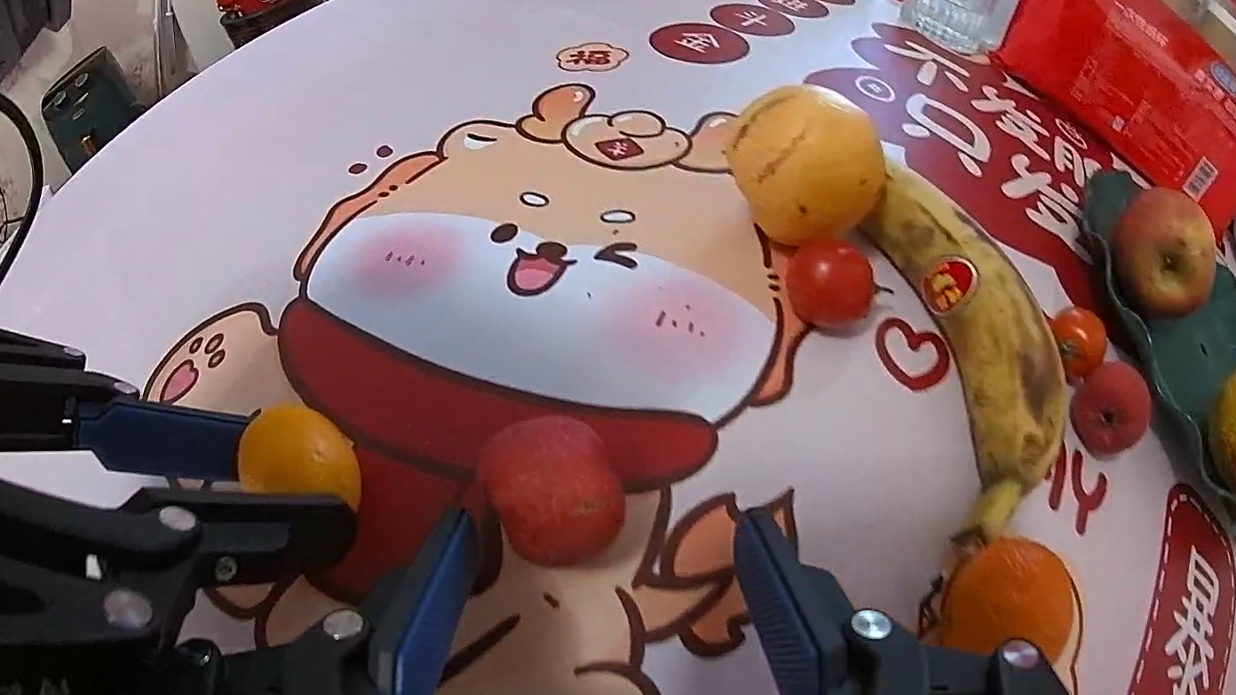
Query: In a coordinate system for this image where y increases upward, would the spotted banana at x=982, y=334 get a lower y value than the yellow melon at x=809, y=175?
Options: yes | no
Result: yes
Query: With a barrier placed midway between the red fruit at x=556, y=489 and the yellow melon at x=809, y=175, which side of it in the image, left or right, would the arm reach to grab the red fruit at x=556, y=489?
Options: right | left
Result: left
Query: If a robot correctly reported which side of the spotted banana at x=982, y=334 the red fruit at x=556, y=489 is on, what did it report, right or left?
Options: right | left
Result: left
